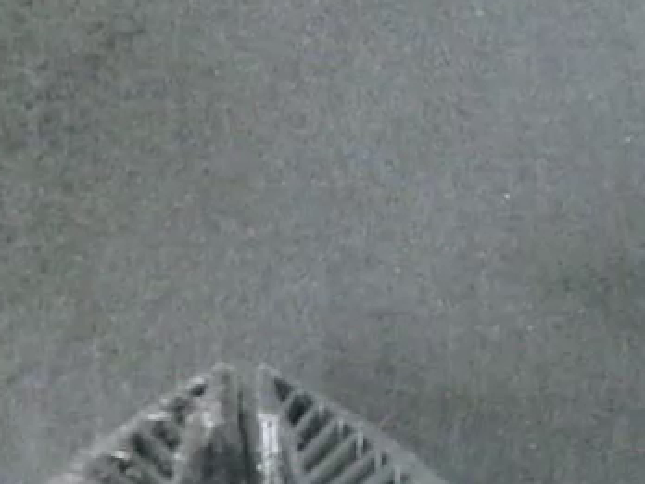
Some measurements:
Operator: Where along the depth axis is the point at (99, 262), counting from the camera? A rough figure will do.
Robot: 18 cm
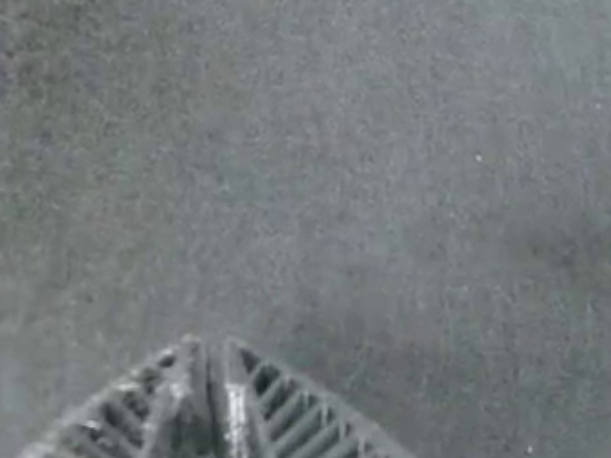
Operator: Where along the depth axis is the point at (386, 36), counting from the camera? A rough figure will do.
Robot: 21 cm
